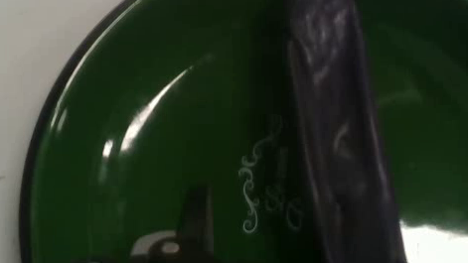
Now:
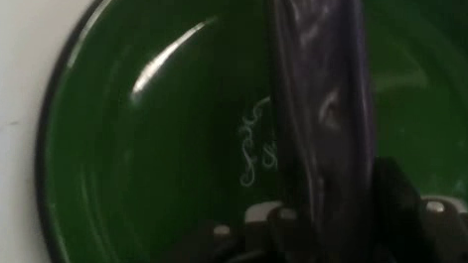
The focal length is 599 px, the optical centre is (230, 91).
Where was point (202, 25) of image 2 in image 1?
[195, 64]
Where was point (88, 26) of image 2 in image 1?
[75, 73]
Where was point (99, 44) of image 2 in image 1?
[87, 91]
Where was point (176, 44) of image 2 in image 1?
[169, 85]
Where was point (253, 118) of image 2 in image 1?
[254, 159]
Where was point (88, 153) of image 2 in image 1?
[79, 208]
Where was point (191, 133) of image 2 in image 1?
[187, 180]
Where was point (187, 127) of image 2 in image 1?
[183, 174]
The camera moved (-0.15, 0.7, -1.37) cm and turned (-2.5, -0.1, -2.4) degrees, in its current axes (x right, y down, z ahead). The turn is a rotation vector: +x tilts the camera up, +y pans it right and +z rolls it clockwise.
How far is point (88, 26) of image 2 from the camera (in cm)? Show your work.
Same point in image 1: (75, 73)
Lens distortion: small
With the camera's turn undone = (75, 73) rotated by (2.5, 0.1, 2.4) degrees = (77, 40)
Parallax in y = 40 - 26 = 14 px
Pixels from centre = 40 - 91 = -51 px
Depth = (focal length * move down - pixels from centre * move ahead) / parallax = (599 * 0.7 - (-51) * (-1.37)) / 14 = (419.3 - 69.87) / 14 = 349.43 / 14 = 25.0 cm
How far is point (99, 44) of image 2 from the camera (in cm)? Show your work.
Same point in image 1: (87, 91)
Lens distortion: small
With the camera's turn undone = (87, 91) rotated by (2.5, 0.1, 2.4) degrees = (89, 59)
Parallax in y = 59 - 44 = 15 px
Pixels from centre = 59 - 91 = -32 px
Depth = (focal length * move down - pixels from centre * move ahead) / parallax = (599 * 0.7 - (-32) * (-1.37)) / 15 = (419.3 - 43.84) / 15 = 375.46 / 15 = 25.0 cm
